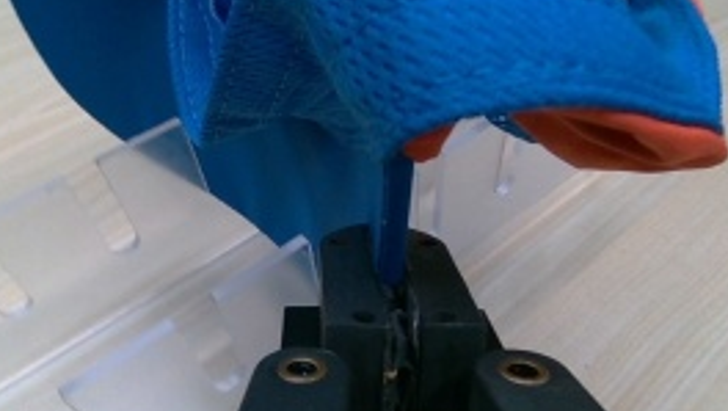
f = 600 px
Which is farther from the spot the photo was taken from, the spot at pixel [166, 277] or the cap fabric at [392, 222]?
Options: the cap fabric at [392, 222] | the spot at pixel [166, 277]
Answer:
the spot at pixel [166, 277]
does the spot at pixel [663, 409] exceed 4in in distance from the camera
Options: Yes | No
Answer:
Yes
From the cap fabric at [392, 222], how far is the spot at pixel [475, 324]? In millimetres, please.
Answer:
20mm.
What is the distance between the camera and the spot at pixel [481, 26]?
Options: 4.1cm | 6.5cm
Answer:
6.5cm
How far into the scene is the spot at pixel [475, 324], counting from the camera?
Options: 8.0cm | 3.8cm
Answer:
8.0cm
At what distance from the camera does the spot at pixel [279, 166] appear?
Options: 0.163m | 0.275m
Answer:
0.163m
